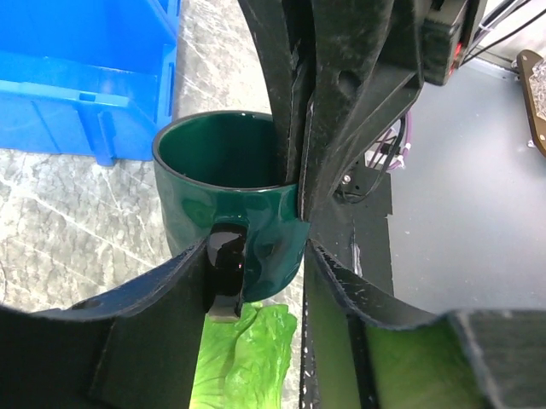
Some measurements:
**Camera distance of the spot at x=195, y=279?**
~4.6 inches.

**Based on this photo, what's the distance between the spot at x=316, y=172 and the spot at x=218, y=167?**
~3.9 inches.

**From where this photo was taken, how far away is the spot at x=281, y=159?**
~5.6 inches.

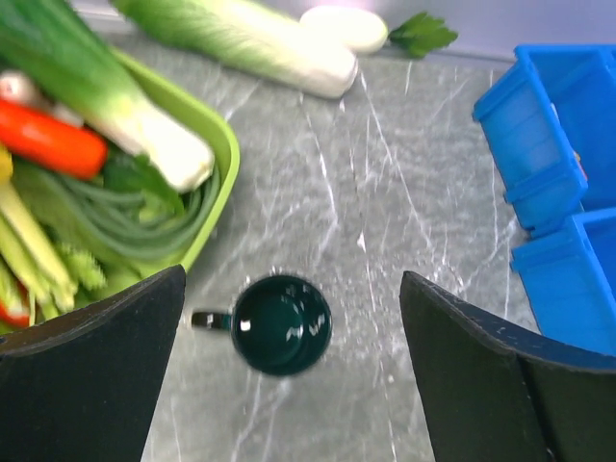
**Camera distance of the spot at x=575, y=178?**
~17.3 inches.

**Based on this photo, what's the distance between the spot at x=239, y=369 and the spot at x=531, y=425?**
~14.1 inches.

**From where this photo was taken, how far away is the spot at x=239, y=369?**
~15.3 inches.

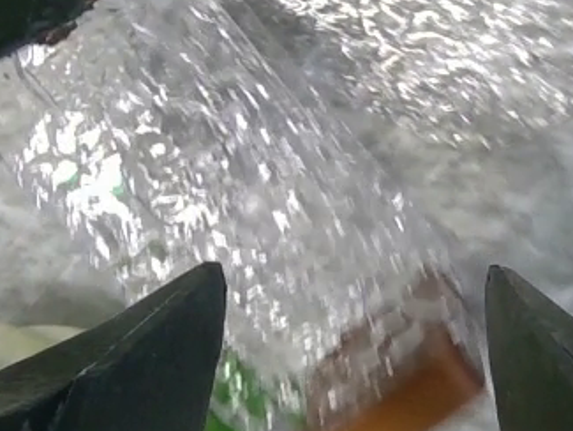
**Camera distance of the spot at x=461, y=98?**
~11.0 inches.

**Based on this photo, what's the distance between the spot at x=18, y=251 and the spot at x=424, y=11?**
~8.6 inches.

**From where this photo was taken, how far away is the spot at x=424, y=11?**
~11.0 inches.

